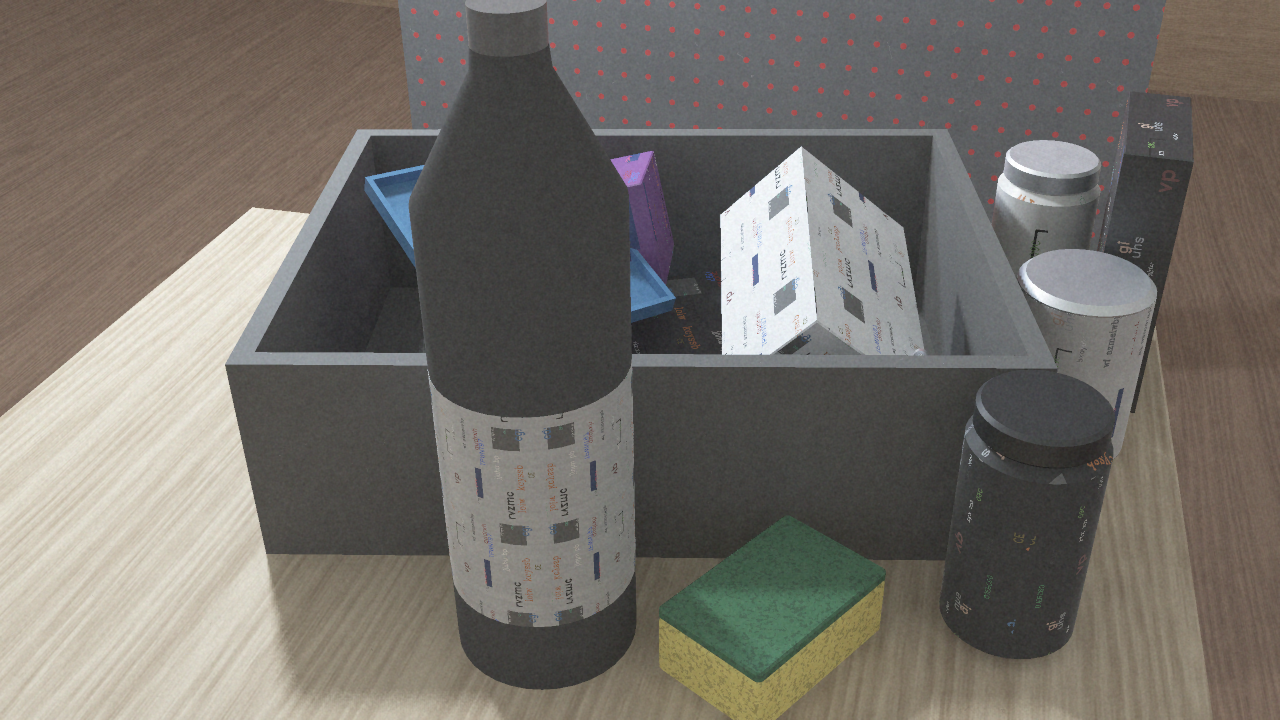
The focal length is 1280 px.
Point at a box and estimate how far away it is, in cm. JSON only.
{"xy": [814, 269], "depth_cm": 66.0}
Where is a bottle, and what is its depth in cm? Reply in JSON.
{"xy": [529, 361], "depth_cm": 50.3}
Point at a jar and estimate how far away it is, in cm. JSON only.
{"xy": [1026, 512], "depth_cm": 55.9}
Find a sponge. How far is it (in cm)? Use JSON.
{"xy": [770, 620], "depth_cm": 58.1}
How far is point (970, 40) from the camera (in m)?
1.164
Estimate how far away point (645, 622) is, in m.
0.636
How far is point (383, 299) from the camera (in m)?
0.904
